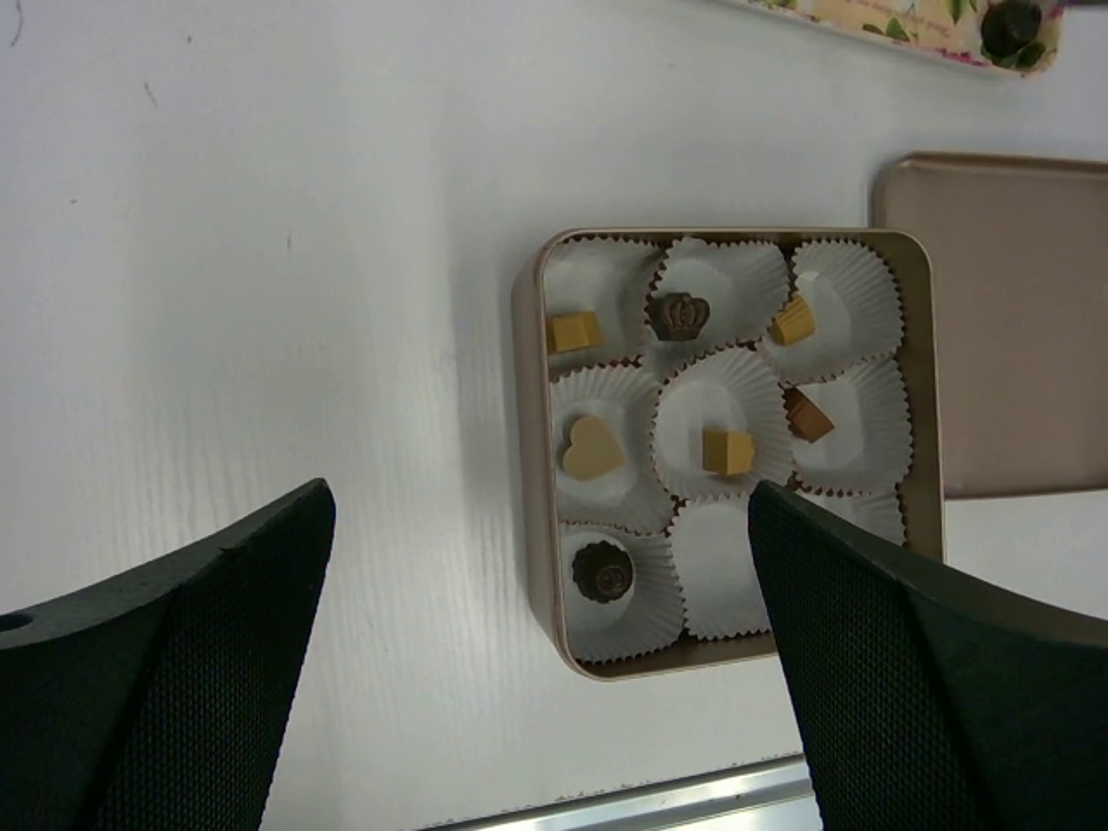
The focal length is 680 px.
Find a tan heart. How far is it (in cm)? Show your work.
Position in the image: (592, 447)
Edges: (575, 423), (600, 475)
Apparent size = sqrt((600 - 575)**2 + (475 - 423)**2) = 58 px
Actual size ~ 2.6 cm
Depth = focal length * actual size / apparent size = 680 * 2.6 / 58 = 30.5 cm
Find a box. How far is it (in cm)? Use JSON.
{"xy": [727, 452], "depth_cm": 31.8}
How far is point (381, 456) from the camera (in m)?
0.305
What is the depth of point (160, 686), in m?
0.083
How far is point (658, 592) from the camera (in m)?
0.314
